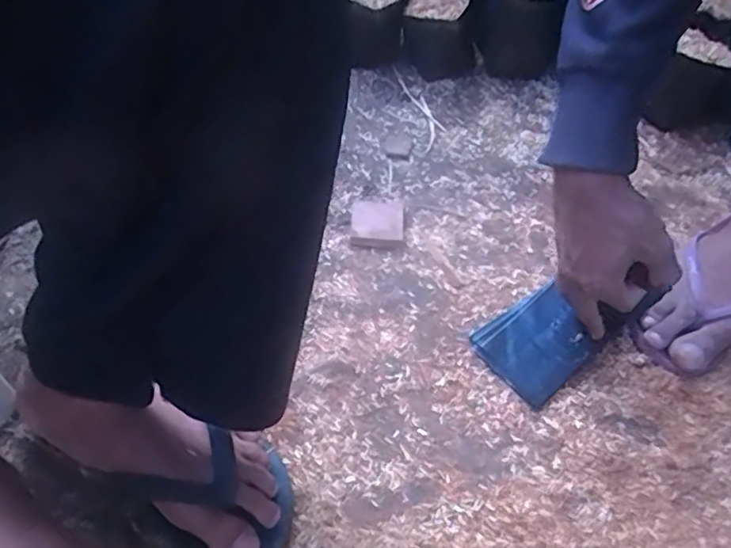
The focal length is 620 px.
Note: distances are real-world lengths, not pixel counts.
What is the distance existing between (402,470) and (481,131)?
471 millimetres

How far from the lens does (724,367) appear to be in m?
0.586

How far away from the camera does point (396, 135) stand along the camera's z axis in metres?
0.794

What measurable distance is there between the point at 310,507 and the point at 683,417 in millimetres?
335

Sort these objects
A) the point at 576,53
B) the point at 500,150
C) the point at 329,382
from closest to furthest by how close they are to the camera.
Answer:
1. the point at 576,53
2. the point at 329,382
3. the point at 500,150

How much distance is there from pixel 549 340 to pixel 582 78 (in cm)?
24.7

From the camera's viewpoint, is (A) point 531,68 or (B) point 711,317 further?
(A) point 531,68

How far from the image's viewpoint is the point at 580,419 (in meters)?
0.545

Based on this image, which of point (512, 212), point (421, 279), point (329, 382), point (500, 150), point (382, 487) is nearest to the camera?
point (382, 487)

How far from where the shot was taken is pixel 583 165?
46.0cm

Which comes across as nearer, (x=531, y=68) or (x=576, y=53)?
(x=576, y=53)

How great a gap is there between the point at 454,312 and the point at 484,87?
401 mm

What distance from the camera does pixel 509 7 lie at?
836mm

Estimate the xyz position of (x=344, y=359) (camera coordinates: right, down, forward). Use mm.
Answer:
(-20, 81, 581)

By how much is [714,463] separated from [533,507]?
0.165m

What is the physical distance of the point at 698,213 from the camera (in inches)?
28.93

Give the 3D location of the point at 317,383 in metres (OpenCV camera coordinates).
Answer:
(-0.044, 0.099, 0.560)

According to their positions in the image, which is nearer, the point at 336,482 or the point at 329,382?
the point at 336,482

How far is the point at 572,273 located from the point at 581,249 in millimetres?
36

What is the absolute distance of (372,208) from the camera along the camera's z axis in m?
0.693

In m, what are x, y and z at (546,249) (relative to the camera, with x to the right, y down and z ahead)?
(0.200, -0.028, 0.683)

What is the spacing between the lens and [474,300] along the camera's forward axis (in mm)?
626

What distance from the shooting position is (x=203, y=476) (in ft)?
1.515
